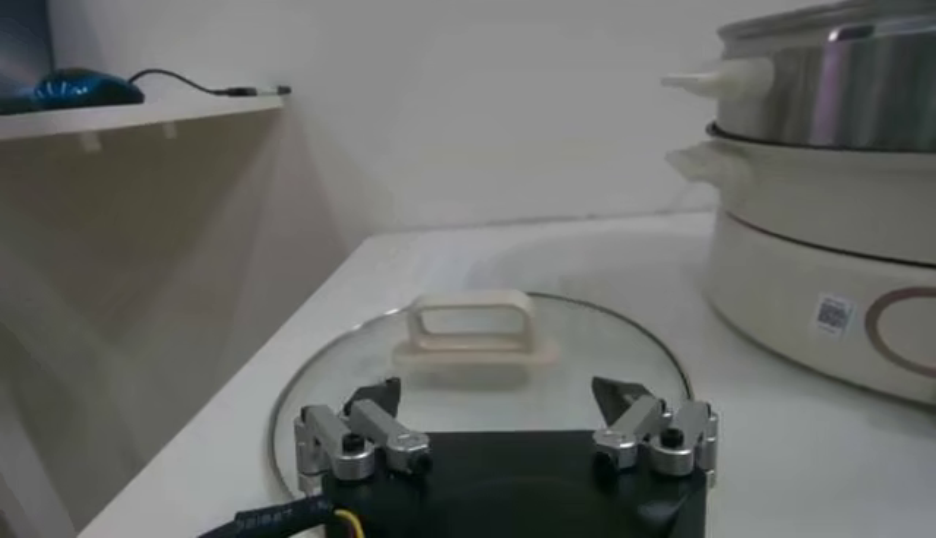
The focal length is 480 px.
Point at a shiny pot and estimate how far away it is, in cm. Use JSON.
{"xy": [821, 81], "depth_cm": 25.9}
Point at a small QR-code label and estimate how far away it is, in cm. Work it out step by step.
Pixel: (834, 307)
Endpoints: (825, 332), (839, 297)
Size in the image = √((839 − 825)² + (332 − 297)²) = 38 px
True size ≈ 2.3 cm
Depth = focal length × true size ÷ size in the image = 480 × 2.3 ÷ 38 = 29.1 cm
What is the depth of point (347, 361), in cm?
38.7
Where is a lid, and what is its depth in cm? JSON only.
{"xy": [499, 358], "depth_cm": 31.4}
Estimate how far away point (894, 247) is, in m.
0.254
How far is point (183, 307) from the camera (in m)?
0.801
